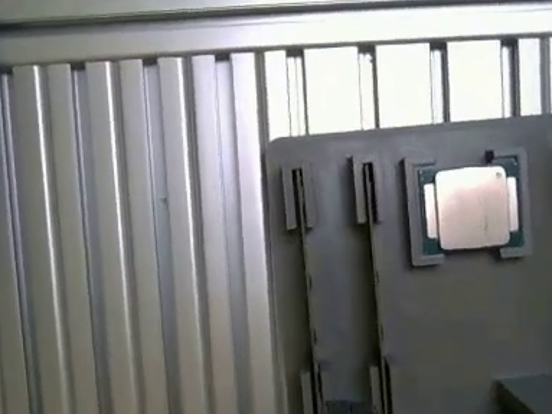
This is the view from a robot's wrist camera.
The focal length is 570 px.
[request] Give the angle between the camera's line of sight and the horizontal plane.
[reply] 87 deg
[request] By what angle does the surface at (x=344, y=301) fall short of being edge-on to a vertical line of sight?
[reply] 88 deg
